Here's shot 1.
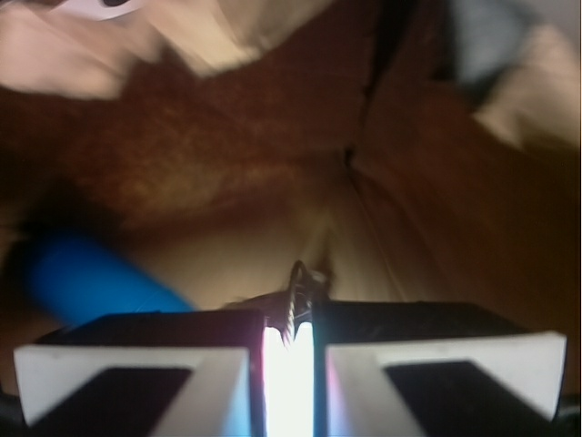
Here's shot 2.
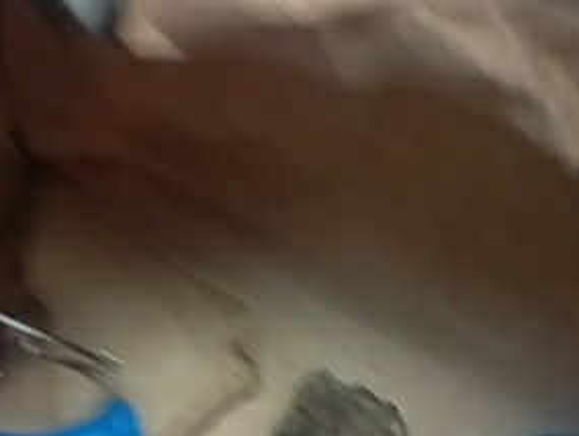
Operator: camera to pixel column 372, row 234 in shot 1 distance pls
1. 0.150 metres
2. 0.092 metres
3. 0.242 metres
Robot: 1
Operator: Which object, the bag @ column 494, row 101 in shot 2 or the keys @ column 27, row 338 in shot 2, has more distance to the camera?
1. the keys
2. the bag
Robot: 1
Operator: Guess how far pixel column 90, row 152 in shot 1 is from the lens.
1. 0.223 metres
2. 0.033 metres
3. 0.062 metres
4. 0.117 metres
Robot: 4
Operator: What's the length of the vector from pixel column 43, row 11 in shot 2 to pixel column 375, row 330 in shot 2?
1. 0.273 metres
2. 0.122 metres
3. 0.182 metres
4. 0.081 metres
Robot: 2
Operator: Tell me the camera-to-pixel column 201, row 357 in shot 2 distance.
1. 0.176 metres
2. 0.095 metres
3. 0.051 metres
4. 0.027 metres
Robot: 1
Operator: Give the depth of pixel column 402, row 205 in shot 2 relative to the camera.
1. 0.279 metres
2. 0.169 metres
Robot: 2
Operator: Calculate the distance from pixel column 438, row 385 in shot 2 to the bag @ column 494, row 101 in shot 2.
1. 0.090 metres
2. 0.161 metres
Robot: 1
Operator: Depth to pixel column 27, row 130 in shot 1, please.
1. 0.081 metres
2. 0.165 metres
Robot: 1
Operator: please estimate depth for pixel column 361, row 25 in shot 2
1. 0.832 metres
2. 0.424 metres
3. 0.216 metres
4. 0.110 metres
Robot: 4
